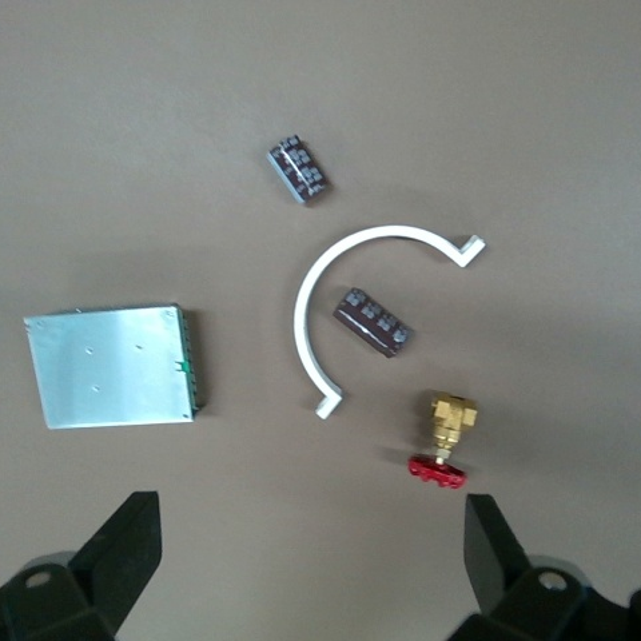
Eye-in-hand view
Going 10 cm along the direction the fingers point: short of the white curved clamp still? (yes/no)
Yes

Going 20 cm along the direction the fingers point: short of the dark brown electrolytic capacitor near (359, 313) still? (yes/no)
Yes

Move the jaws to point at the white curved clamp: how far each way? A rough figure will do.
Roughly 11 cm to the right and 10 cm up.

How far left/right must the TCP travel to sit in line with the dark brown electrolytic capacitor near (359, 313)? A rough figure will do.
My estimate is 2 cm to the right.

